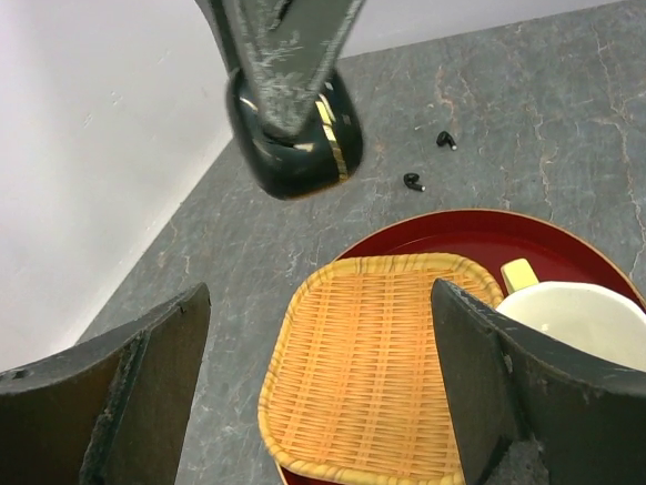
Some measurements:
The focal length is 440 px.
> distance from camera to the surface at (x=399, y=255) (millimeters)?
412 mm
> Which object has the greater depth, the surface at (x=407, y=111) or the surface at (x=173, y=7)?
the surface at (x=173, y=7)
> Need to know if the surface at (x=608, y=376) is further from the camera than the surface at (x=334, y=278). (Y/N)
N
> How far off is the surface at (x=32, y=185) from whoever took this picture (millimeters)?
591 mm
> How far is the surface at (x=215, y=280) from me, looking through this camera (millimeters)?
565 mm
